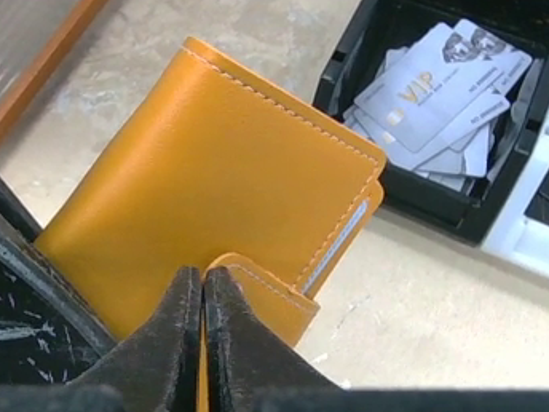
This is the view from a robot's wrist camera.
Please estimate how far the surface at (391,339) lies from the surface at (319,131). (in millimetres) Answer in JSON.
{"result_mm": 270}

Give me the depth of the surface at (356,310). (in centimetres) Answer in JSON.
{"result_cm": 39.7}

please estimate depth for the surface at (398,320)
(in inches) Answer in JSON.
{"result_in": 15.5}

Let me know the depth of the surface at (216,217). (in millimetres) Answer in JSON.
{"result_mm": 146}

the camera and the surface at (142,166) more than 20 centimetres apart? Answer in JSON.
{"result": false}

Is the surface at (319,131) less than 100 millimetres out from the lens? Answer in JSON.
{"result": false}

